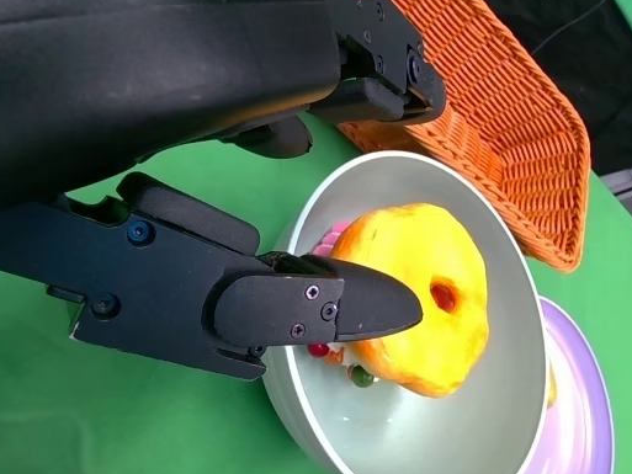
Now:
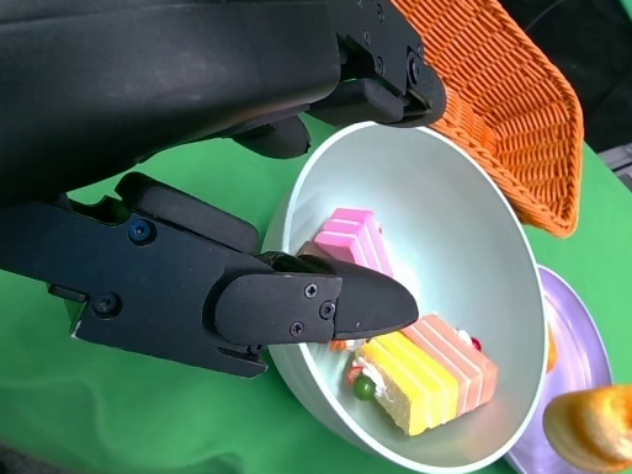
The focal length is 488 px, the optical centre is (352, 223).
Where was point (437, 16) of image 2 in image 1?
[448, 41]
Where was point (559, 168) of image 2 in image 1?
[565, 199]
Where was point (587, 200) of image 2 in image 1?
[591, 230]
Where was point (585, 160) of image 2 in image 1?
[591, 190]
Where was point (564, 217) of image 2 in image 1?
[568, 251]
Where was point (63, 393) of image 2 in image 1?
[50, 426]
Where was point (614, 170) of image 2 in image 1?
[617, 194]
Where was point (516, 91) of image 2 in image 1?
[524, 119]
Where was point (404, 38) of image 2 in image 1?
on the gripper
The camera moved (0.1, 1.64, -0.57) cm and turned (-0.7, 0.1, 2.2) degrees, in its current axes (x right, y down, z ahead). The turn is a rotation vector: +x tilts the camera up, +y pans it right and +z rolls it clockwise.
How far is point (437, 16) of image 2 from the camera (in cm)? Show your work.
In image 1: (448, 41)
Lens distortion: small
Corrected for the turn = (448, 41) rotated by (0.7, -0.1, -2.2) degrees = (440, 31)
Parallax in y = 31 - 16 = 15 px
Pixels from centre = 31 - 223 = -192 px
Depth = (focal length × move down - pixels from centre × move ahead) / parallax = (488 × 1.64 - (-192) × (-0.57)) / 15 = (800.32 - 109.44) / 15 = 690.88 / 15 = 46.1 cm
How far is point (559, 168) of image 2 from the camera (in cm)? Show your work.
In image 1: (565, 199)
Lens distortion: small
Corrected for the turn = (565, 199) rotated by (0.7, -0.1, -2.2) degrees = (563, 185)
Parallax in y = 185 - 168 = 17 px
Pixels from centre = 185 - 223 = -38 px
Depth = (focal length × move down - pixels from centre × move ahead) / parallax = (488 × 1.64 - (-38) × (-0.57)) / 17 = (800.32 - 21.66) / 17 = 778.66 / 17 = 45.8 cm
